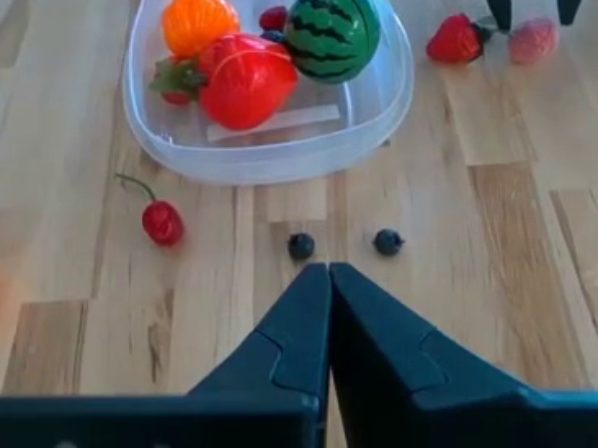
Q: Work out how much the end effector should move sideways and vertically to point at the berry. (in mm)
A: Right: 162 mm, then up: 27 mm
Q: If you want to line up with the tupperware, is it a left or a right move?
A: Left
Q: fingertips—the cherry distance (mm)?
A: 212 mm
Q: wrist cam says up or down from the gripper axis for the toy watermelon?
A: Up
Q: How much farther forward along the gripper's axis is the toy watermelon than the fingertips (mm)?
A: 236 mm
